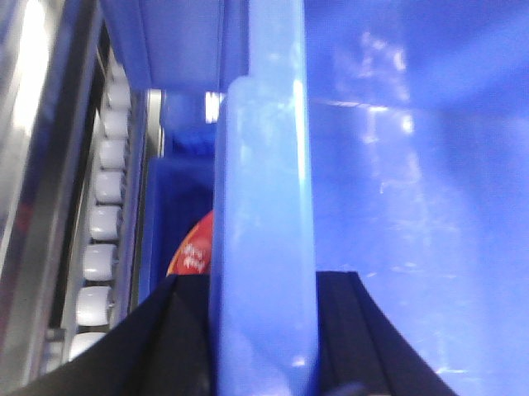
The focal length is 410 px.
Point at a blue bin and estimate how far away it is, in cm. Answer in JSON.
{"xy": [264, 207], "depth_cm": 8.8}
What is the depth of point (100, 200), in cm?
39.0
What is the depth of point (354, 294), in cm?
9.3
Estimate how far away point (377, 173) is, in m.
0.30
